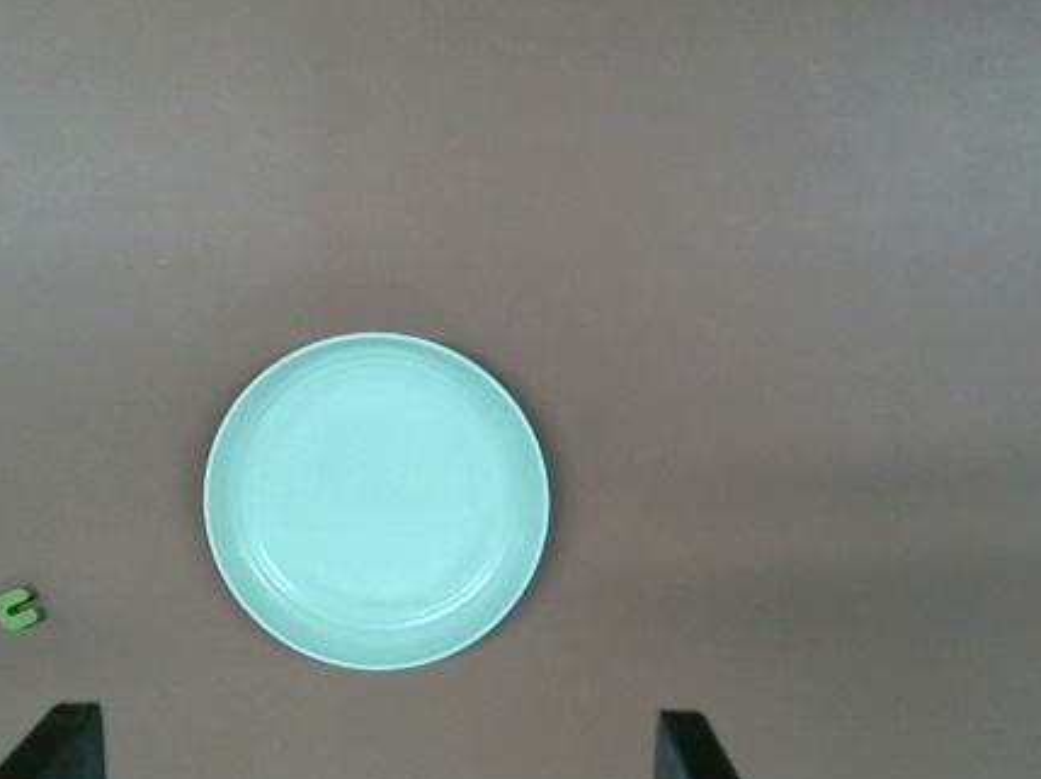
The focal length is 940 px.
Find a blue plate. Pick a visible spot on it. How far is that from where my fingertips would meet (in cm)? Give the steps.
Where the fingertips would meet: pixel (388, 731), depth ≈ 16.4 cm
Blue plate: pixel (377, 505), depth ≈ 55.8 cm
Forward = object depth − fingertip depth = 55.8 − 16.4 = 39.4 cm
Right of the fingertips ≈ -3.2 cm
Down from the fingertips ≈ 0.9 cm
Straight-line distance = √(forward² + right² + down²) = √(39.4² + (-3.2)² + 0.9²) = 39.5 cm
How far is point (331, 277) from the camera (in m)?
0.55
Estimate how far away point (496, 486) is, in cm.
55.3
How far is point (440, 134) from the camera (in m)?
0.54
